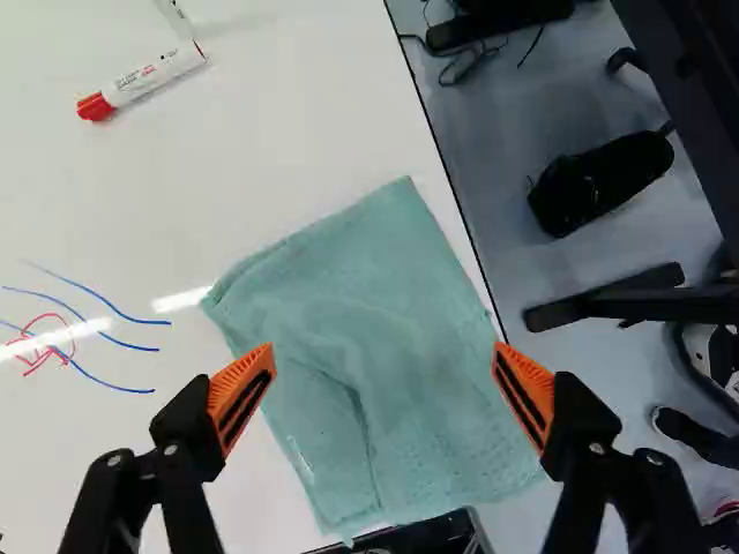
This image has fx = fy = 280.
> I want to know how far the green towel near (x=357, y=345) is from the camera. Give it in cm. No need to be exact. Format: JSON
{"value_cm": 21}
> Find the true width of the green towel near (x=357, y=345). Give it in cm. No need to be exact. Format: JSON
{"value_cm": 20}
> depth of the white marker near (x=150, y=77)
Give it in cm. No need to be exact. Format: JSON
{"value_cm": 23}
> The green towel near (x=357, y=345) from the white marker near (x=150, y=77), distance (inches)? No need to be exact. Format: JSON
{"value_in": 11}
